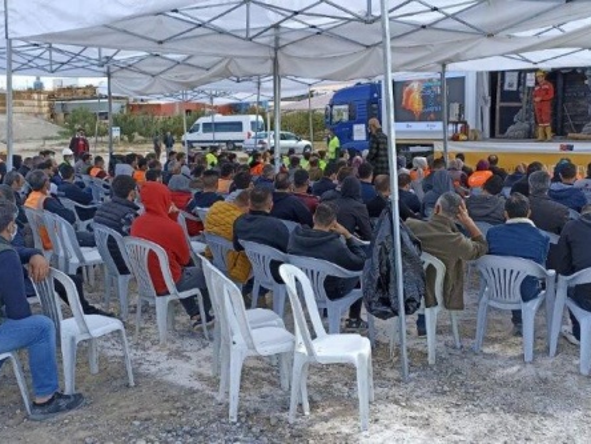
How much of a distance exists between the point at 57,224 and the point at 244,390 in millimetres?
2756

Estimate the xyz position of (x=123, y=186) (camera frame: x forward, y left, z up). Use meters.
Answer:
(6.60, 1.52, 0.32)

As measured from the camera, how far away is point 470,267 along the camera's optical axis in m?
7.64

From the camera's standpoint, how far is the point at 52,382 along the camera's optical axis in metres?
4.18

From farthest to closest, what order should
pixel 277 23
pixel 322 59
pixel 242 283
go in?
1. pixel 322 59
2. pixel 277 23
3. pixel 242 283

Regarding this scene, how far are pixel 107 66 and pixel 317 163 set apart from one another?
11.7 ft

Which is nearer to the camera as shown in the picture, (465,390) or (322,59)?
(465,390)

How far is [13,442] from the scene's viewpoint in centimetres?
393

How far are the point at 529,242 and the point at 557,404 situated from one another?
1.14 metres

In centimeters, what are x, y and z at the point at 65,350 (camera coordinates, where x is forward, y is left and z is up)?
(434, 133, -74)

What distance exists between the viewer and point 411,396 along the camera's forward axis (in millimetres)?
4360

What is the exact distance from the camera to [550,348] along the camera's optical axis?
194 inches

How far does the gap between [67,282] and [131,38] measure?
3.55 m

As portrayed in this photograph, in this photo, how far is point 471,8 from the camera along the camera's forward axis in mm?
6441

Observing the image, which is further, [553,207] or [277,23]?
[277,23]

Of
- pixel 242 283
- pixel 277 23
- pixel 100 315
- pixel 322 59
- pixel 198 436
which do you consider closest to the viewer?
pixel 198 436

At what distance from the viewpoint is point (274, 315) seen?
447 cm

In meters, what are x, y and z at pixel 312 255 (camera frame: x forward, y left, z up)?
(4.94, -0.11, -0.22)

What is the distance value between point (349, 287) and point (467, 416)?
133 centimetres

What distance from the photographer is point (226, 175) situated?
891 centimetres

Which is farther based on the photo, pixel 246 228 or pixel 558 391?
pixel 246 228

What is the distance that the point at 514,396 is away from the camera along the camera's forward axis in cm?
432

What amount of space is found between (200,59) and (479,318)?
6517mm
